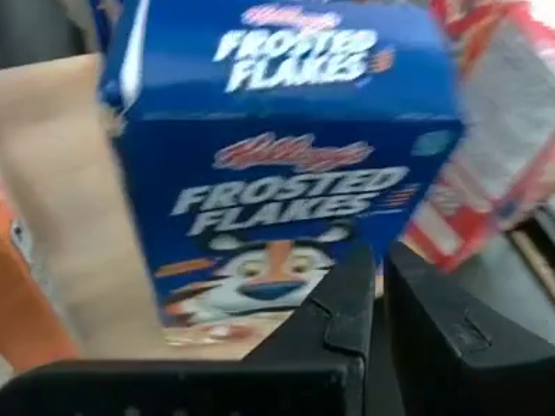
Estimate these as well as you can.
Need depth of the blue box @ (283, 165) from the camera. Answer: It's about 10.5 cm away.
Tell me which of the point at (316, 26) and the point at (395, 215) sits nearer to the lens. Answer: The point at (316, 26), it seems.
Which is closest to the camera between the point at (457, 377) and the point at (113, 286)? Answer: The point at (457, 377) is the nearer one.
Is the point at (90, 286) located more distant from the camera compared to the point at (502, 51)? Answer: Yes.
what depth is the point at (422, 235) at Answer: It's roughly 20.9 cm from the lens.
